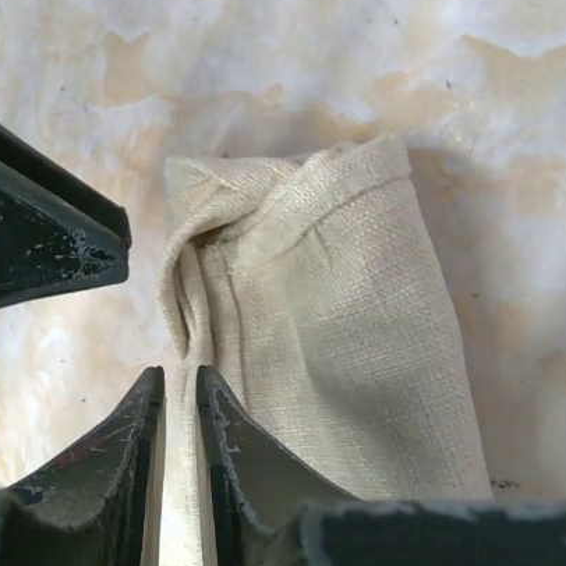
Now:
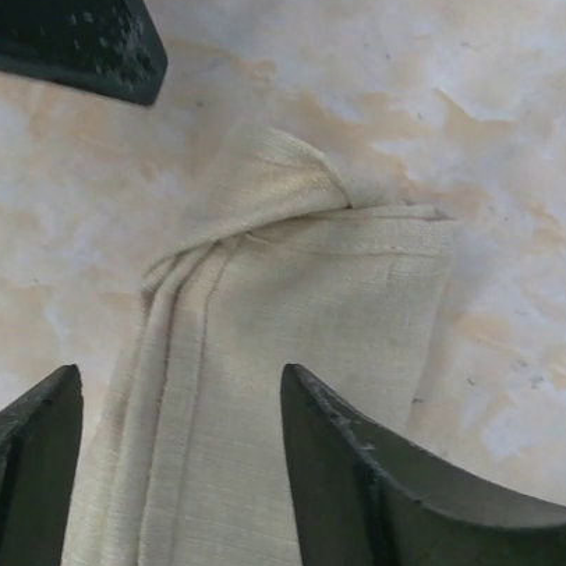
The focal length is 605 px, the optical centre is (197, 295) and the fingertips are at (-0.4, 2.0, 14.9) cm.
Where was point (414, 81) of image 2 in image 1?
[433, 40]
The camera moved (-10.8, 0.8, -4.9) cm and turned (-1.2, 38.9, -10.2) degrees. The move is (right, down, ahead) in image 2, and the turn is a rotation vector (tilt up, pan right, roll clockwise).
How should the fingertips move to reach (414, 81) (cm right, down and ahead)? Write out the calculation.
In image 1: (433, 40)
Lens distortion: small
Without the rotation = (433, 40) rotated by (1.2, -38.9, 10.2) degrees = (50, 44)
Shift in x = 50 − 414 = -364 px
Pixels from centre = 50 − 197 = -147 px
Depth = (focal length × move right − pixels from centre × move ahead) / shift = (605 × (-10.8) − (-147) × (-4.9)) / (-364) = (-6534 − 720.3) / (-364) = -7254.3 / (-364) = 19.9 cm
Right of the camera = (x − centre x) × depth / focal length = (414 − 197) × 19.9 / 605 = 7.1 cm
Down from the camera = (y − centre y) × depth / focal length = (81 − 295) × 19.9 / 605 = -7.0 cm
Offset = (right, down, depth) − fingertips = (7.1, -7.0, 19.9) − (-0.4, 2.0, 14.9) = (7.5, -9.0, 5.0) cm
Would closing now pinch that exact spot? no
